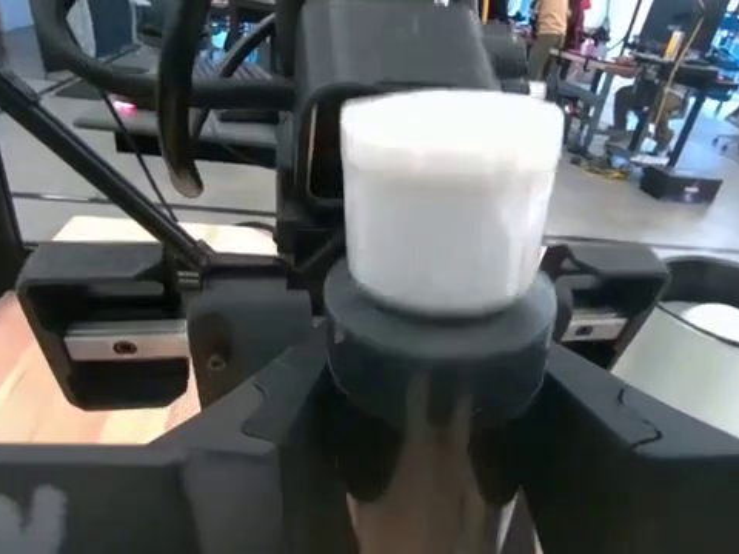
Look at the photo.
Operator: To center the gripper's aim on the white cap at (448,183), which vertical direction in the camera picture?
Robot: Up.
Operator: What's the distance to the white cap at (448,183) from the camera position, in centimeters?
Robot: Approx. 6.4 centimetres.
